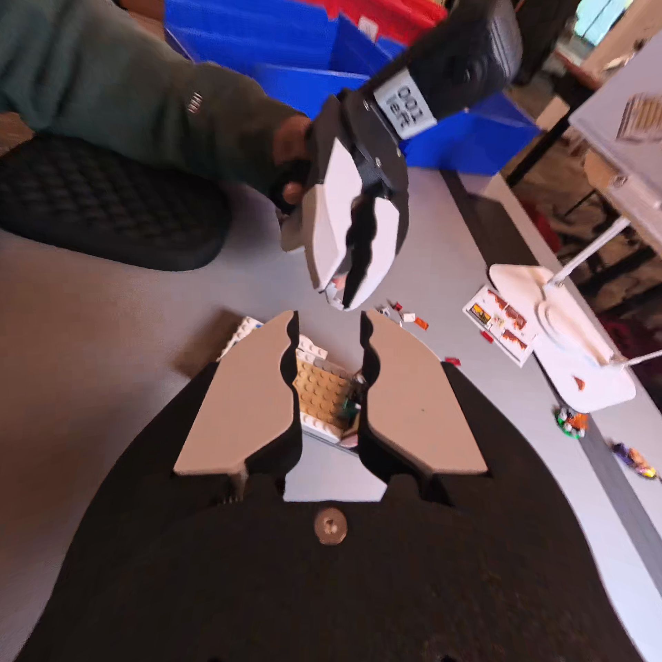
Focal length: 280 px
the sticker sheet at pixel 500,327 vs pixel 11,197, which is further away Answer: The sticker sheet at pixel 500,327
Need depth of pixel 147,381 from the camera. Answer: 201 mm
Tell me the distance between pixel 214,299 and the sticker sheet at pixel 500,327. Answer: 345 mm
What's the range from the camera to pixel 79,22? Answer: 214 mm
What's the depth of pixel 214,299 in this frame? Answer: 250 mm
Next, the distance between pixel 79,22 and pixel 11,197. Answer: 144 mm
